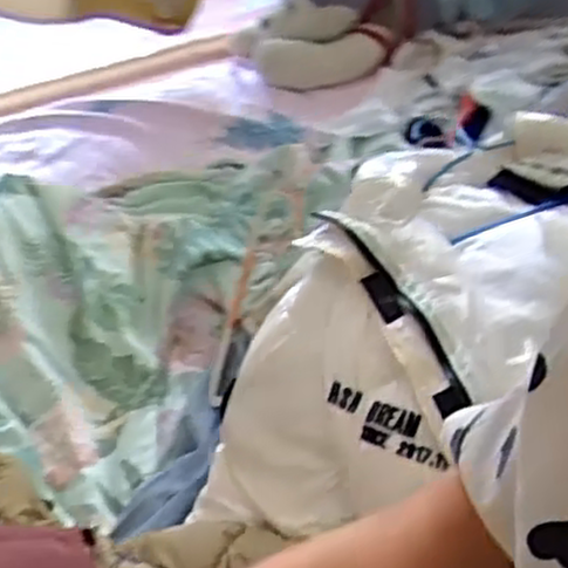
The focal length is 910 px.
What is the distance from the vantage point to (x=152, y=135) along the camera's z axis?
156.2cm

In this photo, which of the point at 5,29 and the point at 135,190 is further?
the point at 5,29

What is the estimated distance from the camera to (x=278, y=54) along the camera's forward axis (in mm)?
1635

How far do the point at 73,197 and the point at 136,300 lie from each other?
222mm

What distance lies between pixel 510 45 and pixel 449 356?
95.0 cm

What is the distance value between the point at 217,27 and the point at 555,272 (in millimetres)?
1132

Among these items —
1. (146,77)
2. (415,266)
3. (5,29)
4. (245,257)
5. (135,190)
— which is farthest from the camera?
(146,77)

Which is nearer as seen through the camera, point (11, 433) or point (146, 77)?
point (11, 433)

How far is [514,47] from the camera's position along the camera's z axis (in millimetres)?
1538

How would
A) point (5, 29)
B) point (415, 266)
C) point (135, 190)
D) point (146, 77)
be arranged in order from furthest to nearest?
1. point (146, 77)
2. point (5, 29)
3. point (135, 190)
4. point (415, 266)

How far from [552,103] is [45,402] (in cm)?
80.4

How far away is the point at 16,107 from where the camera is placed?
170.2 centimetres

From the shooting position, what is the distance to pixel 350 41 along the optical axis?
165.5 cm

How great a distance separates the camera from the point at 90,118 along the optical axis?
1678mm

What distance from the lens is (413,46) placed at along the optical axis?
1633 mm

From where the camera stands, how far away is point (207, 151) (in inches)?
60.57

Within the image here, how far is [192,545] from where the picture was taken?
0.877 metres

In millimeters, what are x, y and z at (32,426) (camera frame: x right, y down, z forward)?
(-325, 185, 1154)

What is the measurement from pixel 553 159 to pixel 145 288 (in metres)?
0.610

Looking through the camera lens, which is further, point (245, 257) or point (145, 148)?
point (145, 148)

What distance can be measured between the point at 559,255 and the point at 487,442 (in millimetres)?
468

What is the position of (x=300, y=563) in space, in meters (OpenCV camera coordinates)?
(0.007, 0.115, 0.373)

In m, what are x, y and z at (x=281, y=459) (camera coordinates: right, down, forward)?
(-0.002, 0.163, 0.843)
